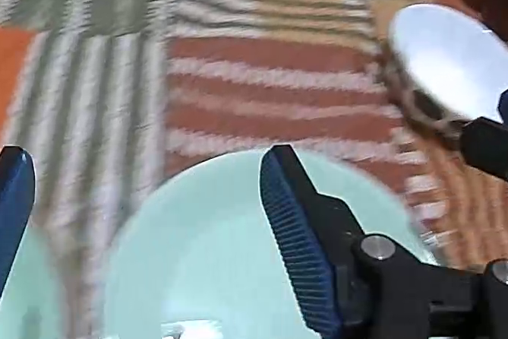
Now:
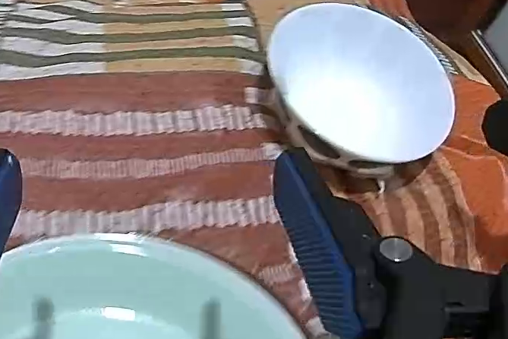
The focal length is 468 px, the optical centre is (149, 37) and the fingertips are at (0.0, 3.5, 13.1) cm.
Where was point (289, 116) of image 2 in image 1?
[406, 83]
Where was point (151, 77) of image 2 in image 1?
[299, 46]
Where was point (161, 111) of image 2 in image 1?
[309, 72]
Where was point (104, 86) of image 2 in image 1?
[263, 49]
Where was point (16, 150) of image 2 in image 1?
[196, 89]
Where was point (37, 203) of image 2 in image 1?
[222, 130]
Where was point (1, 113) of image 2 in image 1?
[182, 60]
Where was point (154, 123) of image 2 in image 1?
[305, 80]
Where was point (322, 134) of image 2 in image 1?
[434, 97]
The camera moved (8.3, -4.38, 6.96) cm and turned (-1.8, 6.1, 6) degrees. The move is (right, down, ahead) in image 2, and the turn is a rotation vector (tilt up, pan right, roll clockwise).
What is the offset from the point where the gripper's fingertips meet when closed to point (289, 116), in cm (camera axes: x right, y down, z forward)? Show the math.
Match in image 1: (406, 83)
Lens distortion: large, but it has little effect on this depth
Corrected for the turn = (406, 83) rotated by (1.8, -6.1, -6) degrees = (347, 43)
Shift in y = 43 - 116 = -73 px
Pixels from centre = 43 - 37 = 6 px
Depth = (focal length * move down - pixels from centre * move ahead) / shift = (468 * (-4.38) - 6 * 6.96) / (-73) = (-2049.84 - 41.76) / (-73) = -2091.6 / (-73) = 28.7 cm
Right of the camera: about 8.9 cm
Down from the camera: about 5.0 cm
From the fingertips = (right, down, depth) - fingertips = (8.9, 5.0, 28.7) - (0.0, 3.5, 13.1) = (8.9, 1.5, 15.6) cm
Would the fingertips close on that exact spot? no
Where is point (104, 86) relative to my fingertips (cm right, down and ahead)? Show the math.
Match in image 1: (263, 49)
Lens distortion: small
Corrected for the turn = (263, 49) rotated by (1.8, -6.1, -6) degrees = (211, 25)
Shift in x = 211 - 104 = 107 px
Pixels from centre = 211 - 149 = 62 px
Depth = (focal length * move right - pixels from centre * move ahead) / shift = (468 * 8.3 - 62 * 6.96) / 107 = (3884.4 - 431.52) / 107 = 3452.88 / 107 = 32.3 cm
Right of the camera = (x - centre x) * depth / focal length = (104 - 149) * 32.3 / 468 = -3.1 cm
Down from the camera = (y - centre y) * depth / focal length = (86 - 37) * 32.3 / 468 = 3.4 cm
From the fingertips = (right, down, depth) - fingertips = (-3.1, 3.4, 32.3) - (0.0, 3.5, 13.1) = (-3.1, -0.1, 19.2) cm
Would the fingertips close on that exact spot? no
